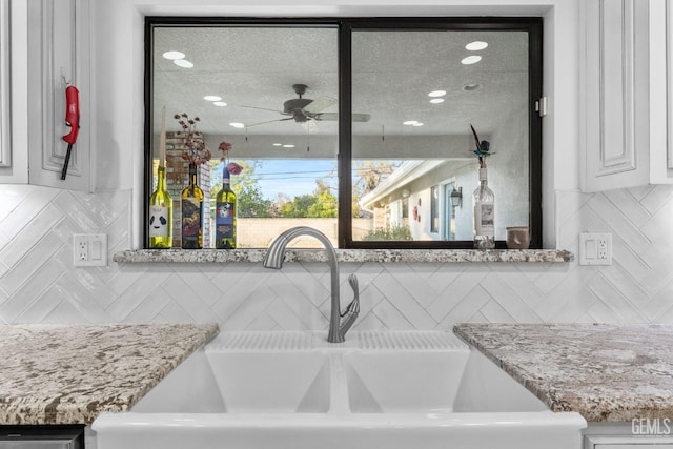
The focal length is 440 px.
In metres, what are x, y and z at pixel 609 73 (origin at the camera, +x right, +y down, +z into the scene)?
(0.85, -0.47, 1.39)

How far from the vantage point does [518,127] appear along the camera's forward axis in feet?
5.61

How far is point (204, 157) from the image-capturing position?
162 centimetres

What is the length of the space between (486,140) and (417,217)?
0.39 metres

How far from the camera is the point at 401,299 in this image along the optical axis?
5.05 feet

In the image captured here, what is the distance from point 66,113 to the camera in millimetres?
1317

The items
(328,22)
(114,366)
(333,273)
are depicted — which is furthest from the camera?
(328,22)

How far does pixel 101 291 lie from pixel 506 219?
59.2 inches

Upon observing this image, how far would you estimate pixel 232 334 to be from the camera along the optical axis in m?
1.50

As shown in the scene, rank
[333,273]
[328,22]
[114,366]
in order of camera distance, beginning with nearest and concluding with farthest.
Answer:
[114,366] → [333,273] → [328,22]

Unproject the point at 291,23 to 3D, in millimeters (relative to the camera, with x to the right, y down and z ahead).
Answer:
(-170, -762, 1686)

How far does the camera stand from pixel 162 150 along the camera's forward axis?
159cm

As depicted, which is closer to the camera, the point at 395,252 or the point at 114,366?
the point at 114,366

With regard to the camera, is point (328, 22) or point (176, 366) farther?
point (328, 22)

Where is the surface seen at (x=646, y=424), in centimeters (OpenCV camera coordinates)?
(59, 38, 84)

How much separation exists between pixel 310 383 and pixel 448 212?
32.7 inches

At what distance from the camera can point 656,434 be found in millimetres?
855

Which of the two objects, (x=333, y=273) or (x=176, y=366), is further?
(x=333, y=273)

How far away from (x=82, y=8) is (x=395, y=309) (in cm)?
146

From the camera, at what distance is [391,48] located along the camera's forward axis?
1.72 m

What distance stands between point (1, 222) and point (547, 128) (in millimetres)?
1951

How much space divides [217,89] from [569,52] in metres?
1.31

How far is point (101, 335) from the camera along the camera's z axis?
137 cm
